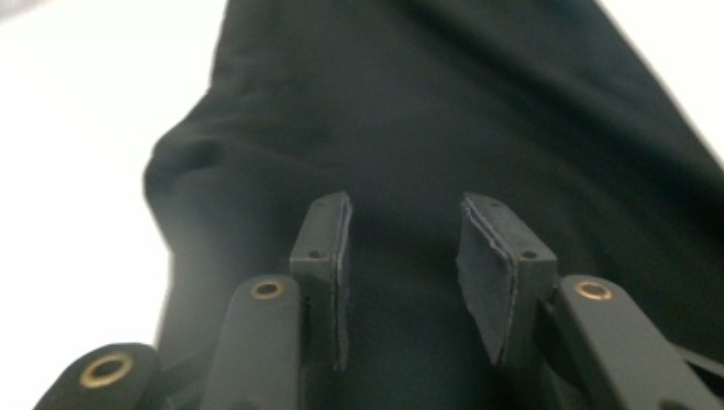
**Which one is deeper in the image, the dark fabric at pixel (422, 92) or the spot at pixel (527, 276)?
a. the spot at pixel (527, 276)
b. the dark fabric at pixel (422, 92)**
b

**Next: the spot at pixel (72, 225) or the spot at pixel (584, 190), which is closer to the camera?
a. the spot at pixel (72, 225)
b. the spot at pixel (584, 190)**
b

**What's the depth of the spot at pixel (624, 245) in this frame?
a. 258 mm
b. 120 mm
c. 377 mm
d. 176 mm**
b

**Could you estimate how far the spot at pixel (506, 153) is from the camera?
a. 618 mm
b. 313 mm
c. 1221 mm
d. 158 mm**
d

